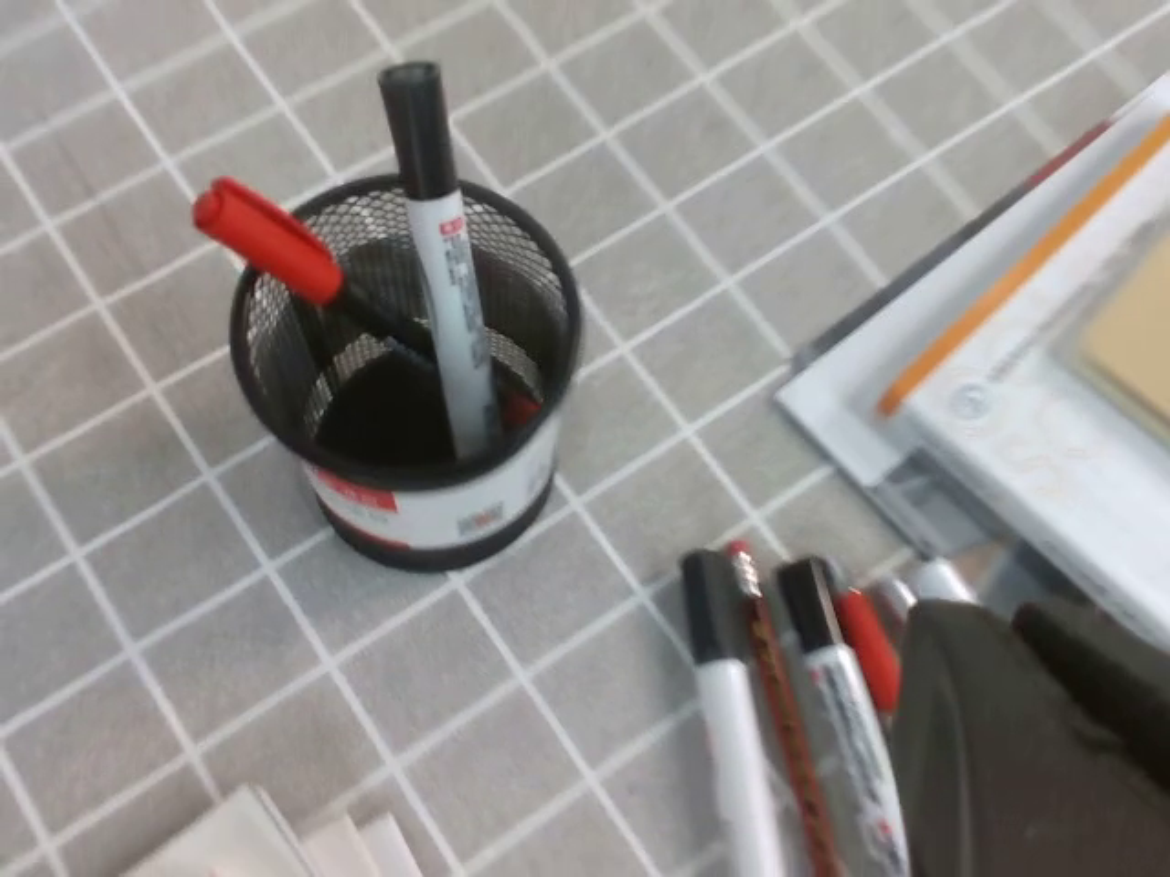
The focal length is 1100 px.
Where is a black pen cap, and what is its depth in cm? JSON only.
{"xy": [412, 99], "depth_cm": 24.4}
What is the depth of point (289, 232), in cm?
28.3
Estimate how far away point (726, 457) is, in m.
0.384
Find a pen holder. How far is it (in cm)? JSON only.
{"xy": [348, 397], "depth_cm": 37.2}
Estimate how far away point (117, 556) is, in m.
0.365
